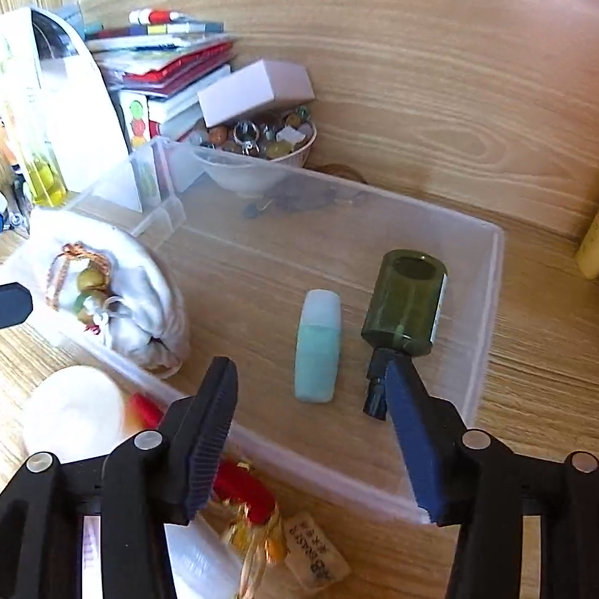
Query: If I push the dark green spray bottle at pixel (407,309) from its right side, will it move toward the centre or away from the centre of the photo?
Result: Toward the centre.
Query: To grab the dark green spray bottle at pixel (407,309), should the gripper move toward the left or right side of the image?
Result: Right.
